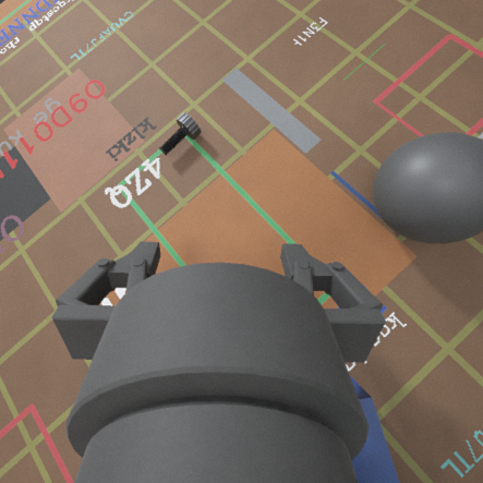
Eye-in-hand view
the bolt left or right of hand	left
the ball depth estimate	12 centimetres
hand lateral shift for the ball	right: 10 centimetres
